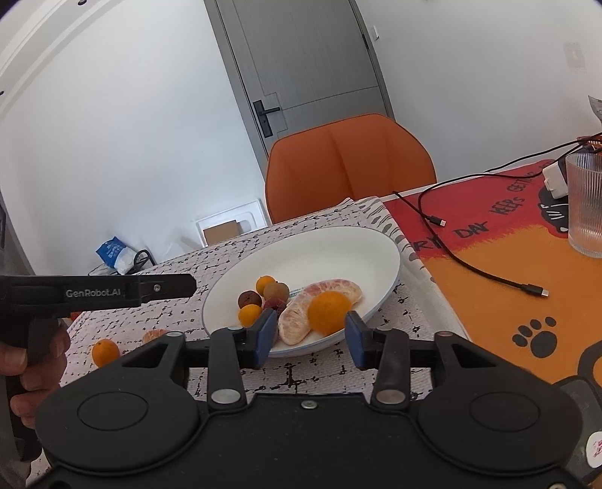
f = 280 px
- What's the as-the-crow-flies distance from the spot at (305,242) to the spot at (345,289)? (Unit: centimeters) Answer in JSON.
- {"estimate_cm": 11.3}
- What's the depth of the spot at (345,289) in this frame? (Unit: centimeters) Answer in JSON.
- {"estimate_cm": 26.5}
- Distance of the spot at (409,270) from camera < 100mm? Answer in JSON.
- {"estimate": false}
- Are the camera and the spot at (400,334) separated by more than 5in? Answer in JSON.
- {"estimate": false}
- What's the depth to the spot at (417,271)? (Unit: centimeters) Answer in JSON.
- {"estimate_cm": 26.6}
